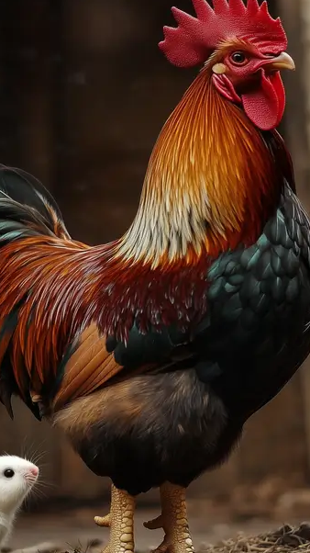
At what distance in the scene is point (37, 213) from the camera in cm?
399

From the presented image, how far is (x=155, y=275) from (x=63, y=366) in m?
0.41

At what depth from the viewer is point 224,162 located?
3317mm

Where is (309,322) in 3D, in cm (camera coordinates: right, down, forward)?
(45, 13, 331)

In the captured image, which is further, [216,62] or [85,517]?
[85,517]

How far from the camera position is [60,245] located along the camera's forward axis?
3863mm

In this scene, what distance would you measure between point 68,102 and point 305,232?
3.91 metres

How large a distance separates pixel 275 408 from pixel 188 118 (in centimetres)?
358

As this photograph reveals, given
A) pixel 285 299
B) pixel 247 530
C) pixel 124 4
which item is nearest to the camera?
pixel 285 299

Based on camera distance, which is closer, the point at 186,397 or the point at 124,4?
the point at 186,397

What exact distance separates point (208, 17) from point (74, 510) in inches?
157

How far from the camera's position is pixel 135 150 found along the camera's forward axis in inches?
270

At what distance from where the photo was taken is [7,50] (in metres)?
6.73

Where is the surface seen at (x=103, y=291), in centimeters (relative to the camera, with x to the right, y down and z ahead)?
(-16, 4, 341)

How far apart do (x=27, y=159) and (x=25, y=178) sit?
9.33 ft

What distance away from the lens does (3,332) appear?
3675mm

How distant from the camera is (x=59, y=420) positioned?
11.2 feet

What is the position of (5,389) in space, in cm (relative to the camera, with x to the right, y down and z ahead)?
(-49, 37, 379)

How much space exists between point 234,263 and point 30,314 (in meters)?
0.74

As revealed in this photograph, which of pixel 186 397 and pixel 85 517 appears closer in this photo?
pixel 186 397

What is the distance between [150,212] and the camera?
3398mm

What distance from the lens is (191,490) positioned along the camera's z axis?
6880mm

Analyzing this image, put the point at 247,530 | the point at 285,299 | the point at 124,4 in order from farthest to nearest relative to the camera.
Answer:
1. the point at 124,4
2. the point at 247,530
3. the point at 285,299
